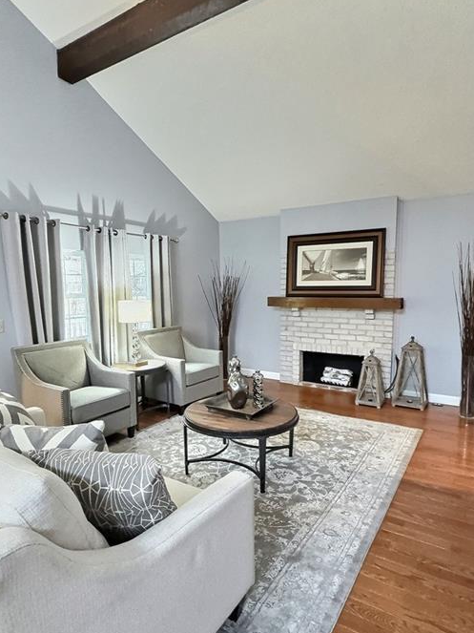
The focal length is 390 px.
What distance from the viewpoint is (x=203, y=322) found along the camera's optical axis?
578 cm

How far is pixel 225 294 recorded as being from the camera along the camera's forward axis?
19.1 ft

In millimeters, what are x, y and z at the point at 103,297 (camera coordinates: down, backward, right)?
(-201, -4215, -1432)

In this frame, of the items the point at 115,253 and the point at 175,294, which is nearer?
the point at 115,253

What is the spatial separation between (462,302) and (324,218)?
1.89 m

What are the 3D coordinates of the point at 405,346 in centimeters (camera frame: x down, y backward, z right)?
(34, -448, 193)

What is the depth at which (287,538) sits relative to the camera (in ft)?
6.87

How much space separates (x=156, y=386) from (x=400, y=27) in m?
3.76

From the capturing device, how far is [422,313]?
4.54 meters

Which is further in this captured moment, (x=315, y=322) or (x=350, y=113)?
(x=315, y=322)

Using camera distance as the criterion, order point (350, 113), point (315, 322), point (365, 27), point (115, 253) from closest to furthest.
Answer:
point (365, 27)
point (350, 113)
point (115, 253)
point (315, 322)

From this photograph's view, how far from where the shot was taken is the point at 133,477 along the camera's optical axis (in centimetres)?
120

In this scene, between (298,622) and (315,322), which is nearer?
(298,622)

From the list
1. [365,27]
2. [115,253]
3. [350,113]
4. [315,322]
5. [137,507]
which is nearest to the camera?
[137,507]

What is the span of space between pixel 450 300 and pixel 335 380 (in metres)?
1.68

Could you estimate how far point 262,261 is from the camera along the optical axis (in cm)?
570

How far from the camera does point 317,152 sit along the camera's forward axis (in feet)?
13.7

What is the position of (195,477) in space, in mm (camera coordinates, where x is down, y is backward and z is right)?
(1148, -2759, -292)

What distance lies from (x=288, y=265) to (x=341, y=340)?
4.01ft

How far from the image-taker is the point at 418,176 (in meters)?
4.12

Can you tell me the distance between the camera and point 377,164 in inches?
161

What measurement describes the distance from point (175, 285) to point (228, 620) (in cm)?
413

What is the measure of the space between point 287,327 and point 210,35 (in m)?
3.43
